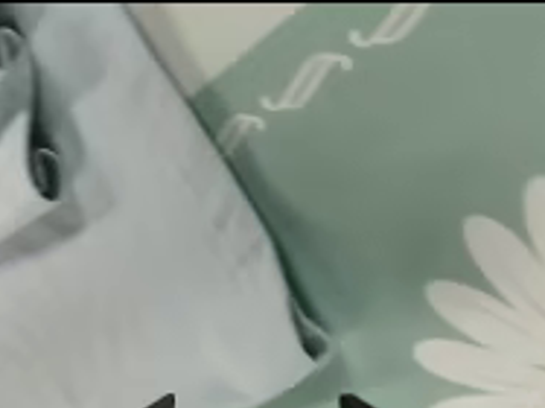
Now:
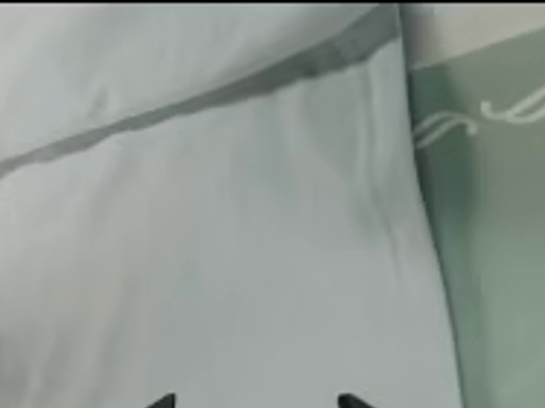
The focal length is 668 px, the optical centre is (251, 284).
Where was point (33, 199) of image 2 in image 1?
out of view
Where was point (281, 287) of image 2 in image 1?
[124, 342]
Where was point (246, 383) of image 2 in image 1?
out of view
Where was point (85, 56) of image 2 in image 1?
out of view
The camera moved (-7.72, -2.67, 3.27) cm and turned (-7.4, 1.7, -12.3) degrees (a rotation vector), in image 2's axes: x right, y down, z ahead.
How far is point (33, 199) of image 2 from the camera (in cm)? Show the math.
Same point in image 1: out of view, so can't triangulate
Depth by eye: about 36.7 cm
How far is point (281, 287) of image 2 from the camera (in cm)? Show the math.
Same point in image 1: (124, 342)
Lens distortion: small
Corrected for the turn = (124, 342) rotated by (7.4, -1.7, 12.3) degrees = (103, 226)
Shift in x = 103 - 281 = -178 px
Pixels from centre = 103 - 251 = -148 px
Depth = (focal length * move right - pixels from centre * move ahead) / shift = (668 * (-7.72) - (-148) * 3.27) / (-178) = (-5156.96 - (-483.96)) / (-178) = -4673 / (-178) = 26.3 cm
